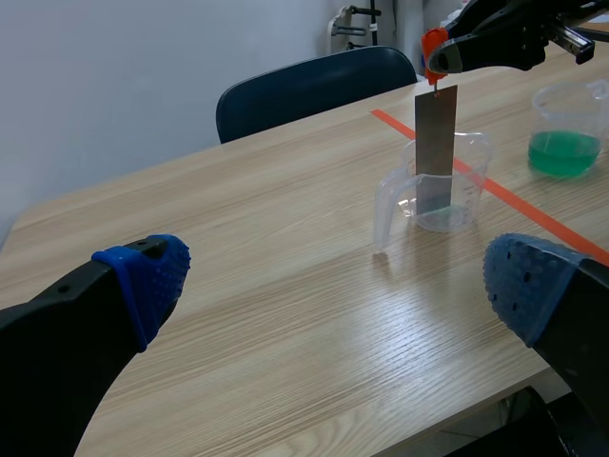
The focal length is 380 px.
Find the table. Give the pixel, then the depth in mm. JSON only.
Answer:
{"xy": [267, 315], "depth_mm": 381}

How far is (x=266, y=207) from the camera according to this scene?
20.78 inches

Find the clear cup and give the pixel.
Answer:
(446, 195)

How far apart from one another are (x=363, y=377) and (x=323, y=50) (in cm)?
220.0

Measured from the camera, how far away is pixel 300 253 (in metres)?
0.443

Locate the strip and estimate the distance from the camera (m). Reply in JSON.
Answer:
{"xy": [437, 143], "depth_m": 0.384}

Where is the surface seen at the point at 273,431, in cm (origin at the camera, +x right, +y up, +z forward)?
(-2.7, -15.4, 29.3)

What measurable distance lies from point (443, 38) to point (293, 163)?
1.045 feet

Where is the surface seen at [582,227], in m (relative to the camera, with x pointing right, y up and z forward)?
(0.294, 0.010, 0.395)

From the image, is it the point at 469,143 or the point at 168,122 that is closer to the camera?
the point at 469,143

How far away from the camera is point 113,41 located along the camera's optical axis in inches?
31.65

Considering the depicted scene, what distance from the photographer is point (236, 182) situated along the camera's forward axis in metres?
0.594

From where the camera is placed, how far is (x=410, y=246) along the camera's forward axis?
16.52 inches

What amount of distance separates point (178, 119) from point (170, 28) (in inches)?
9.16

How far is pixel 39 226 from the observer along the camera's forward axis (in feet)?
1.951

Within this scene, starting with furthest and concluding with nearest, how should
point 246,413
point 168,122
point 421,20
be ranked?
point 421,20 → point 168,122 → point 246,413

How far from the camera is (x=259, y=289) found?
1.345ft

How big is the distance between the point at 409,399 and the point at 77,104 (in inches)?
31.40

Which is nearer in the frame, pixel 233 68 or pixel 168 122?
pixel 168 122

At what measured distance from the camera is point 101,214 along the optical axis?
23.20 inches
